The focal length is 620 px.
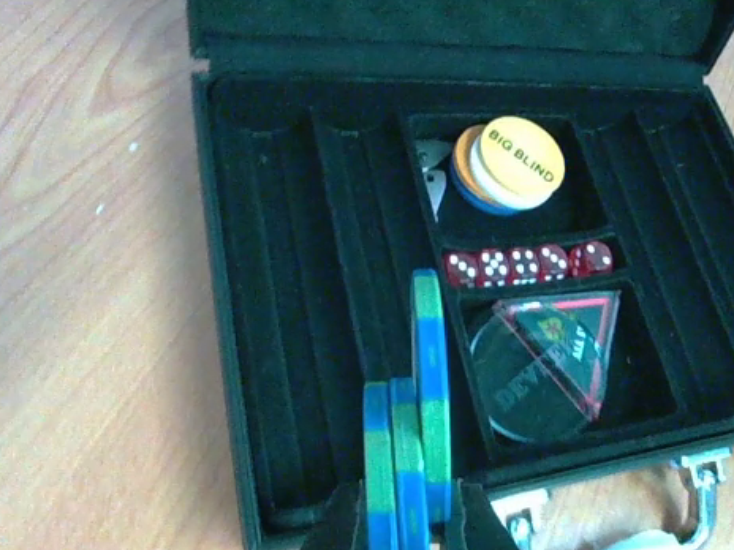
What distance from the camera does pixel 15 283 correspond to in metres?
0.255

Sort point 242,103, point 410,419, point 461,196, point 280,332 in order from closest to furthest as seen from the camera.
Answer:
point 410,419 → point 280,332 → point 242,103 → point 461,196

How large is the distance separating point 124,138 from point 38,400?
125mm

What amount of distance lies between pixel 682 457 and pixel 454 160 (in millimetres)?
175

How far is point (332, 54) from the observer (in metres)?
0.291

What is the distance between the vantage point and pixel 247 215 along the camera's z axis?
280mm

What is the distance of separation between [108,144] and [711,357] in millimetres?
308

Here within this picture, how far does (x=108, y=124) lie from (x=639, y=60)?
0.283m

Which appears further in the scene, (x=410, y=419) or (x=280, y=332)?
(x=280, y=332)

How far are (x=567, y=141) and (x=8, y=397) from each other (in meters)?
0.289

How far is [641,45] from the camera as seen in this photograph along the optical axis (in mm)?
346

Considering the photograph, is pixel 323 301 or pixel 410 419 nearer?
pixel 410 419

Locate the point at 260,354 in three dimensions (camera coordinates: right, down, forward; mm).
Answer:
(-43, 32, 251)

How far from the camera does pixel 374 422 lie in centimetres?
7.8

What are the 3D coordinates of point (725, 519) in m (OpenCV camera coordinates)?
(0.171, 0.116, 0.278)

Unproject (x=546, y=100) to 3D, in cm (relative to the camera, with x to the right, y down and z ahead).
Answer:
(9.6, -9.3, 32.8)

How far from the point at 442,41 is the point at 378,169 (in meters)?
0.072

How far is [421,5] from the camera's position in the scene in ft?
0.975

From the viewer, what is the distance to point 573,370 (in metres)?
0.277

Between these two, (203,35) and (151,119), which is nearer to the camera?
(203,35)

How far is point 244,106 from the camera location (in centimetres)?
29.1

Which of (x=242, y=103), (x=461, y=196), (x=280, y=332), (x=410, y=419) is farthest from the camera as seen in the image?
(x=461, y=196)

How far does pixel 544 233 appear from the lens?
1.040 feet
